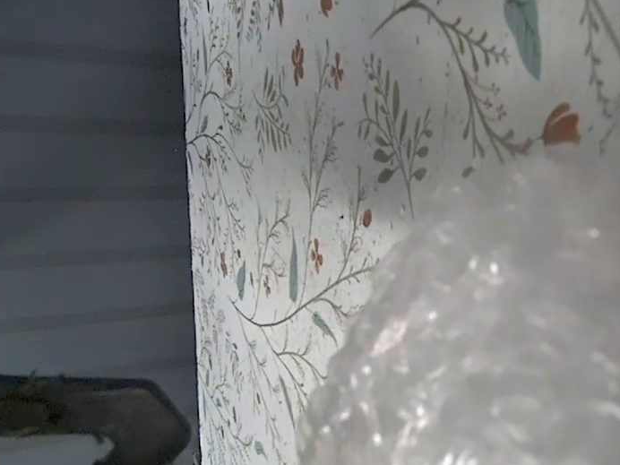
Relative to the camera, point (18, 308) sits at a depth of 62 centimetres.
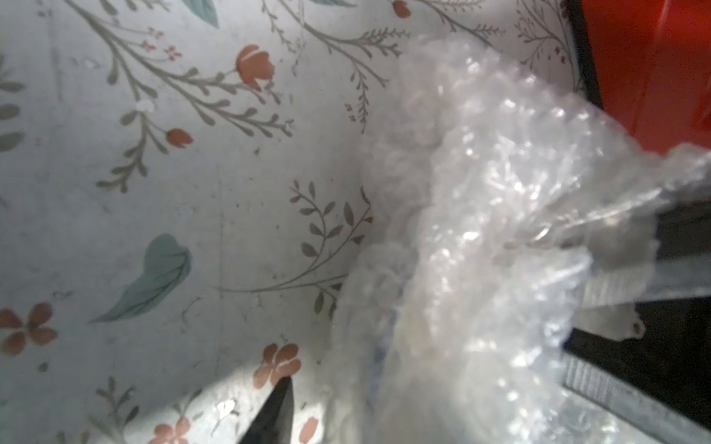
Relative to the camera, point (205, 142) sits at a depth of 10 centimetres.
